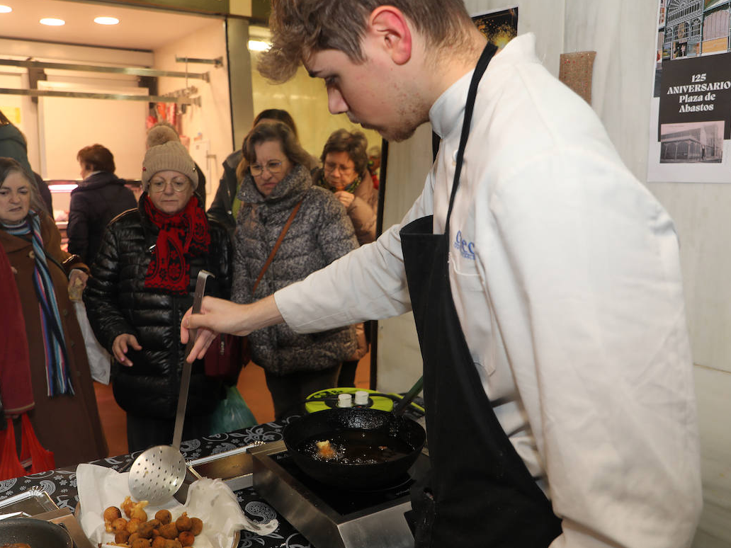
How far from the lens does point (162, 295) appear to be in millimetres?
2386

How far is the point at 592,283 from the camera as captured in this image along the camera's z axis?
0.67m

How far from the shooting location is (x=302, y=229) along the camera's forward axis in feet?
8.55

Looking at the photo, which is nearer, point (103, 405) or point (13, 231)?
point (13, 231)

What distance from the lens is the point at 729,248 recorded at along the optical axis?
4.41 feet

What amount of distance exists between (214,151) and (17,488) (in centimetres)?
338

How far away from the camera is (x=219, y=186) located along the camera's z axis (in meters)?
3.88

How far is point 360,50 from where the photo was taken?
912 mm

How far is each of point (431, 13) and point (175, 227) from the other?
1790 millimetres

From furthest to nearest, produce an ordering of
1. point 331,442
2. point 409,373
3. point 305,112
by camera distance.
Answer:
point 305,112 > point 409,373 > point 331,442

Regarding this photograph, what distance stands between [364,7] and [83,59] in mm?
3330

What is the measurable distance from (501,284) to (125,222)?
207cm

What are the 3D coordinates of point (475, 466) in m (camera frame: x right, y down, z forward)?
(0.14, 0.25, 0.82)

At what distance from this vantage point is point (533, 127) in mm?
740

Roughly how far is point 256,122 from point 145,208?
0.73m

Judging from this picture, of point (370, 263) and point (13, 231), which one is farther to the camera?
point (13, 231)

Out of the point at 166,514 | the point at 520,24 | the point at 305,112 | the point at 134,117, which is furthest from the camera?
the point at 305,112

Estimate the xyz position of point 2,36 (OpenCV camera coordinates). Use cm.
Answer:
(-189, -124, 309)

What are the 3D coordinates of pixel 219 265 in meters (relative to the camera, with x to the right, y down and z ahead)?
(-0.62, -0.04, 2.60)

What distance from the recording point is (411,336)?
2.23m

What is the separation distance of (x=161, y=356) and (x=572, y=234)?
2.04 metres

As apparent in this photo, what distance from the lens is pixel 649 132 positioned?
56.3 inches

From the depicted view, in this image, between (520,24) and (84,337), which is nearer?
(520,24)
